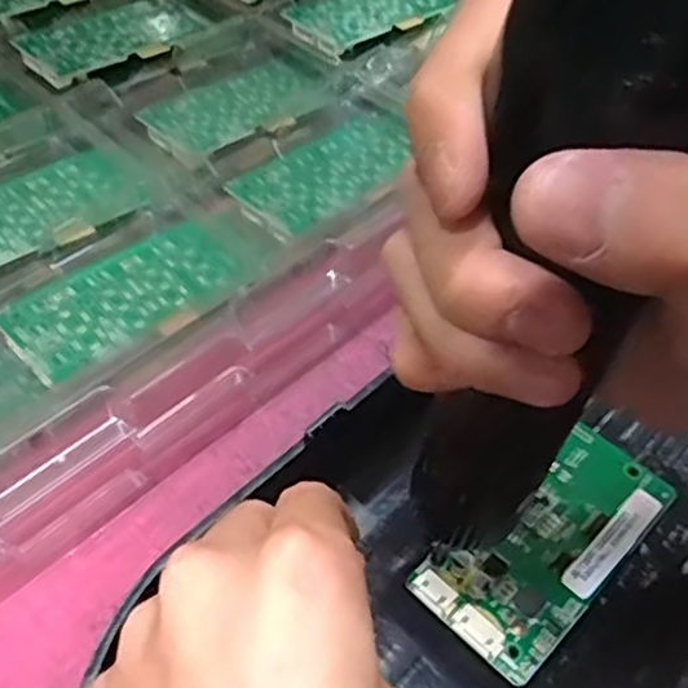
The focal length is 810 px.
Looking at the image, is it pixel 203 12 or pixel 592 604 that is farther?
pixel 203 12

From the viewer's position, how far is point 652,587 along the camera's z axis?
0.893 ft

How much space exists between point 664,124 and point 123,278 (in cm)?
23.6

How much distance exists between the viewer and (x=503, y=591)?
0.262 metres

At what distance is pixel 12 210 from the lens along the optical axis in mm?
345

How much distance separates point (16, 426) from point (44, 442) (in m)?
0.020

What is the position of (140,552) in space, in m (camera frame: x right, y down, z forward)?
(-0.070, 0.072, 0.275)

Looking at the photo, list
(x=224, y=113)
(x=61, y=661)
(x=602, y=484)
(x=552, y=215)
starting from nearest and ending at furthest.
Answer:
1. (x=552, y=215)
2. (x=61, y=661)
3. (x=602, y=484)
4. (x=224, y=113)

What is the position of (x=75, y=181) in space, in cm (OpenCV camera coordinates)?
(-12.0, -7.3, 36.2)

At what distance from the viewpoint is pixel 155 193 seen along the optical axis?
34.0 centimetres

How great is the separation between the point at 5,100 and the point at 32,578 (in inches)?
9.10

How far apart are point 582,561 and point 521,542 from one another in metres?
0.021

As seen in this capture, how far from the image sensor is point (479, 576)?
0.257 meters

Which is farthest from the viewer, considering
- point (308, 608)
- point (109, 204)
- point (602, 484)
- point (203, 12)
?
point (203, 12)

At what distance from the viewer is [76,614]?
10.23 inches

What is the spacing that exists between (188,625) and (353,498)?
0.406 feet

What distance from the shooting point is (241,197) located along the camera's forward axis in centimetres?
35.2

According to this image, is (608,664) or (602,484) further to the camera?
(602,484)

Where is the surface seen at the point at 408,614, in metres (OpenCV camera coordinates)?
(0.021, 0.087, 0.258)

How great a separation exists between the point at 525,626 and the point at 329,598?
0.370 ft

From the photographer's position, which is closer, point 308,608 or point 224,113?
point 308,608

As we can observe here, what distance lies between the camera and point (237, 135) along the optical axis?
383 mm

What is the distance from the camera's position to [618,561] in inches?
10.64
